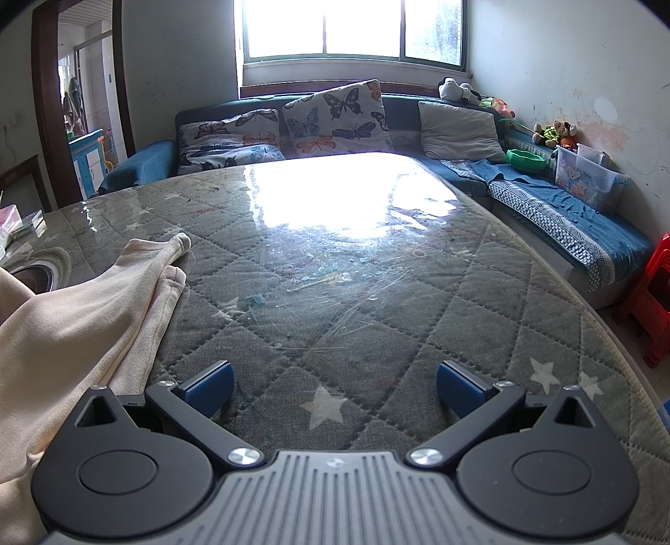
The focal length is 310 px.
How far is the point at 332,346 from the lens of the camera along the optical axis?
0.572 feet

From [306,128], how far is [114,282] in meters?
1.72

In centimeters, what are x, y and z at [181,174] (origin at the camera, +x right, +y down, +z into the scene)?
(-80.9, -61.4, 142.0)

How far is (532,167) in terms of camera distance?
1.51 meters

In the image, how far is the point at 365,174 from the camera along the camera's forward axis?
41.4 cm

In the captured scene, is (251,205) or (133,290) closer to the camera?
(133,290)

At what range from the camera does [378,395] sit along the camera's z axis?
0.15 meters

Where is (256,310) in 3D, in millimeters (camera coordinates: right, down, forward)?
(-52, 13, 198)

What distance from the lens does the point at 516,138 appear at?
1770mm

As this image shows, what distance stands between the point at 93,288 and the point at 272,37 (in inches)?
109.20

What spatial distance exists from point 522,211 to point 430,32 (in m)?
2.20

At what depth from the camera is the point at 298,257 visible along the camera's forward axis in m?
0.25

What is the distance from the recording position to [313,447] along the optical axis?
12.7 centimetres

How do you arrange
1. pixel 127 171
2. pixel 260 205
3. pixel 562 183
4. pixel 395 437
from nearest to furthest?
pixel 395 437
pixel 260 205
pixel 127 171
pixel 562 183

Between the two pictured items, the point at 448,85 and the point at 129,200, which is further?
the point at 448,85

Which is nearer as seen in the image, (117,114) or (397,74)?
(397,74)

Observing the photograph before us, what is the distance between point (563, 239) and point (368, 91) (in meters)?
1.36

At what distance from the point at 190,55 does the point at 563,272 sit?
2370 mm

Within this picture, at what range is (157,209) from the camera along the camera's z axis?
34.4cm

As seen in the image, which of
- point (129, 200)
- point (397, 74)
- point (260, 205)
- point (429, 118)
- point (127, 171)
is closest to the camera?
point (260, 205)

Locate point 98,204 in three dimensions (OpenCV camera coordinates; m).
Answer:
(-0.398, -0.145, 0.396)

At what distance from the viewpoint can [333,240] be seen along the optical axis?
26.8 centimetres

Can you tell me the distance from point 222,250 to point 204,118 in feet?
5.92
